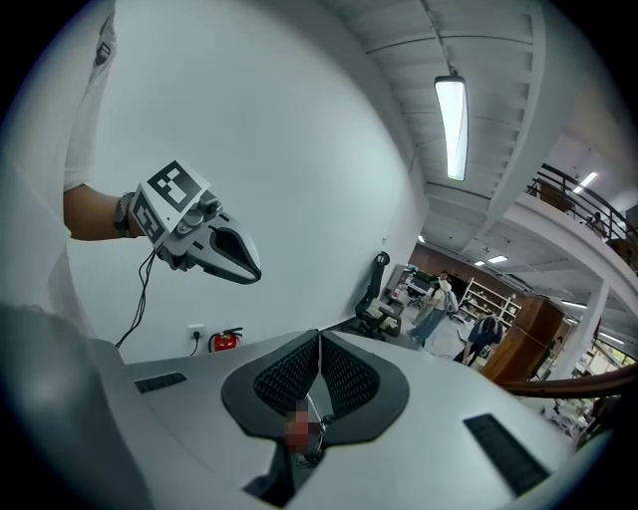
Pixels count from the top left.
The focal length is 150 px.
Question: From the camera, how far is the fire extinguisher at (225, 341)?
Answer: Maybe 703 millimeters.

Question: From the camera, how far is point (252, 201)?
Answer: Maybe 636 millimeters.

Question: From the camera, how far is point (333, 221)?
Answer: Maybe 1036 millimeters.

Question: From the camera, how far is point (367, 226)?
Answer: Maybe 1358 millimeters.

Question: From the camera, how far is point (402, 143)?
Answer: Maybe 1222 millimeters.

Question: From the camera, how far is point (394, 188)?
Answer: Maybe 1433 millimeters.

